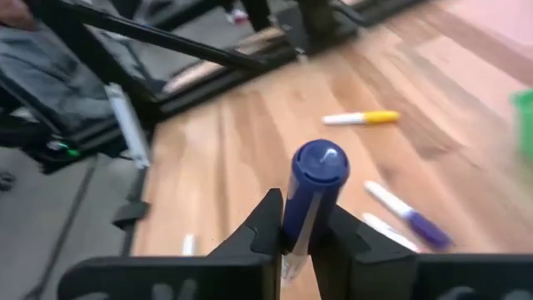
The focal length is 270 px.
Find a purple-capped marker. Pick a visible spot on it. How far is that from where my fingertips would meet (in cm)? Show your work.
Where the fingertips would meet: at (293, 197), depth ≈ 10.9 cm
Purple-capped marker: at (422, 226), depth ≈ 22.7 cm
Forward = object depth - fingertip depth = 22.7 - 10.9 = 11.8 cm
Right of the fingertips ≈ 12.1 cm
Down from the fingertips ≈ 4.5 cm
Total distance = √(forward² + right² + down²) = √(11.8² + 12.1² + 4.5²) = 17.5 cm
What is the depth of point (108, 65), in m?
0.441
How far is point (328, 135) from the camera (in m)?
0.346
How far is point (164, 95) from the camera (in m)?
0.556
